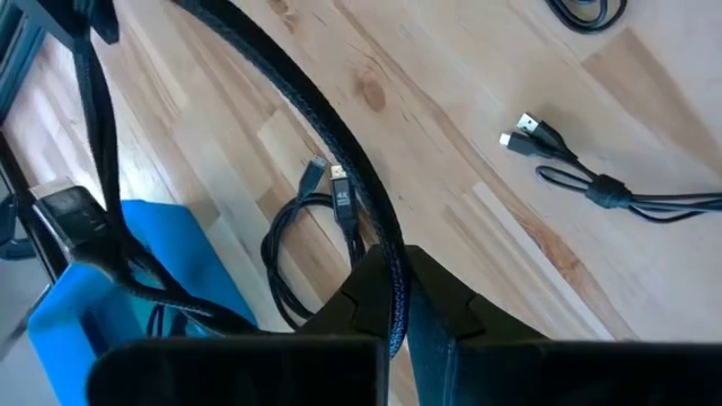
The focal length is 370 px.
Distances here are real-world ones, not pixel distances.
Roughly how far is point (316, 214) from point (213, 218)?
0.127 metres

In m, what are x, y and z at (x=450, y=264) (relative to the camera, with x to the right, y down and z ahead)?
(0.067, 0.045, 0.280)

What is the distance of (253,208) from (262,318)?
111 millimetres

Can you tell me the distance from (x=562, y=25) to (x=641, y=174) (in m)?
0.108

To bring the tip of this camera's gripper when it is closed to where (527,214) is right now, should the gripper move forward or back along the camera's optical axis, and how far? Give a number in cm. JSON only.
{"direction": "forward", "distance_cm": 14.5}

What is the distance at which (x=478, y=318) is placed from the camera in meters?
0.065

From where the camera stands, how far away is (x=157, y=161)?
413mm

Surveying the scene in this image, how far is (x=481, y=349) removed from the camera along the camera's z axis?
51mm

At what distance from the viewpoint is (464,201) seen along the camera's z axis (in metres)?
0.272

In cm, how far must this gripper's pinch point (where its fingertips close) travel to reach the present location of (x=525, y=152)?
17.8

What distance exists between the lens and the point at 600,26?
0.737 feet

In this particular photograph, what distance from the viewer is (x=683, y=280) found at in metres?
0.220

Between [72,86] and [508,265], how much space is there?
56.4 cm

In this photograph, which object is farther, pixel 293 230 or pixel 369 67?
pixel 293 230

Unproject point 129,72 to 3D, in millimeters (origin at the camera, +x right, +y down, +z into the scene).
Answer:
(-274, -156, 422)

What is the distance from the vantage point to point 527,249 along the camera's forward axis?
0.839 ft

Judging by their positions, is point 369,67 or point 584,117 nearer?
point 584,117

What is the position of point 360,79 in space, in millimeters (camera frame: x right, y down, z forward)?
(-3, -104, 300)

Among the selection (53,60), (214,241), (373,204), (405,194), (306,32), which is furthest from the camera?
(53,60)

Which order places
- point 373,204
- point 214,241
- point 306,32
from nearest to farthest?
point 373,204 → point 306,32 → point 214,241

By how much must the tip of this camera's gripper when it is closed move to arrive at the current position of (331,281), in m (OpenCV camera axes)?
(-0.039, 0.048, 0.217)

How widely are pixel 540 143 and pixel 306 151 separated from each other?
190 mm

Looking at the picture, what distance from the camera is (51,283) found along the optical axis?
1.632ft

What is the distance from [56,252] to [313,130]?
45.0cm

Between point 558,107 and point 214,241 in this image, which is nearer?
point 558,107

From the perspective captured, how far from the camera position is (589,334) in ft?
0.799

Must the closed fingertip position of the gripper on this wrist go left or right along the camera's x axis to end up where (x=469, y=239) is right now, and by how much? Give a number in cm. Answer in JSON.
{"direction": "right", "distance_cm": 6.9}
